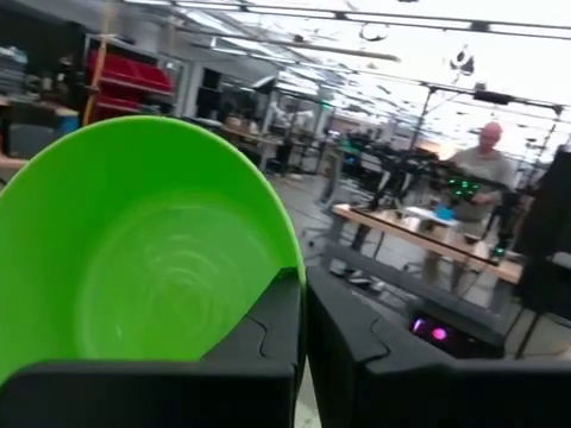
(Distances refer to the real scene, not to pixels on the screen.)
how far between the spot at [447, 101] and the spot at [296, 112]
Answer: 2.23 meters
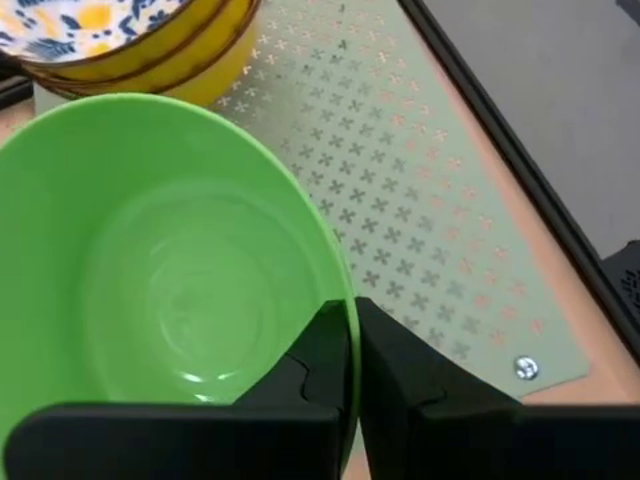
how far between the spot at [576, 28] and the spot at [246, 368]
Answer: 1.89 meters
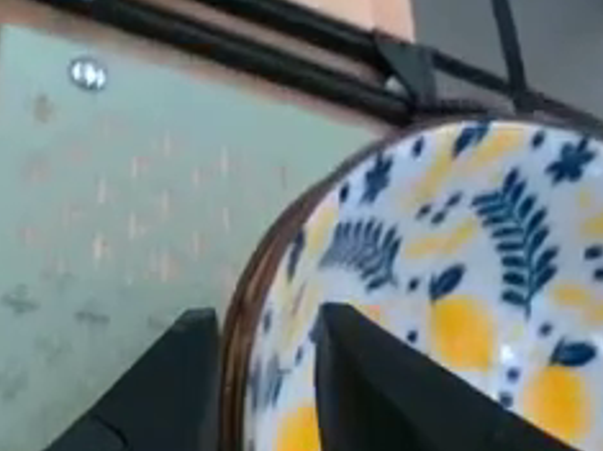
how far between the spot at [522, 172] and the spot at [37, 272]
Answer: 0.09 meters
